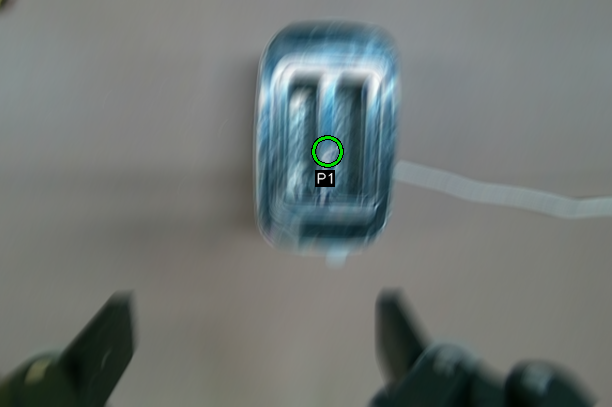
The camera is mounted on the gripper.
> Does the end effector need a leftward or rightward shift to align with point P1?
Right
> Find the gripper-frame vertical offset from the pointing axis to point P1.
Up 0.024m
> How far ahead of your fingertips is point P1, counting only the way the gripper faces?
Approx. 0.326m
